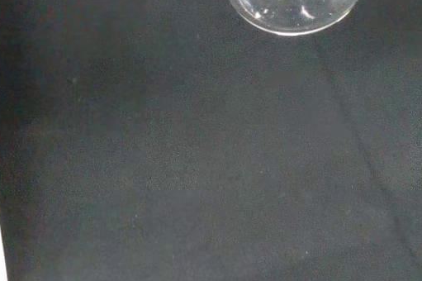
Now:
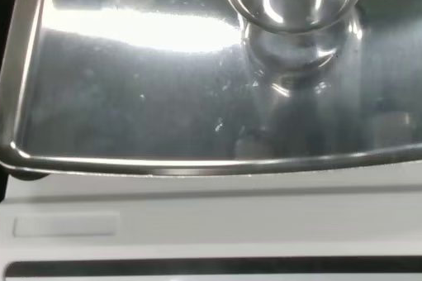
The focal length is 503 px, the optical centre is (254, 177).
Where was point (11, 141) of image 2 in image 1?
out of view
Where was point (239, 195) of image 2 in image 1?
out of view
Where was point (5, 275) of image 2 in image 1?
out of view
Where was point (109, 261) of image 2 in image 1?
out of view
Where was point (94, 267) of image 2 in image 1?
out of view
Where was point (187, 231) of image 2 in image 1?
out of view
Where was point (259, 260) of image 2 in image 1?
out of view
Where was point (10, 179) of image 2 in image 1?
out of view
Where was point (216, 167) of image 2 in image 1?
out of view
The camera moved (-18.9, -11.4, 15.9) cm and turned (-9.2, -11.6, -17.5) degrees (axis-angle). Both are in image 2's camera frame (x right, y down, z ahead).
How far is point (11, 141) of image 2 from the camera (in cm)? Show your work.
In image 1: out of view, so can't triangulate
Estimated depth ≈ 17.8 cm
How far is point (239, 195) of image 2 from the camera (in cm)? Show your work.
In image 1: out of view, so can't triangulate
Estimated depth ≈ 18.5 cm
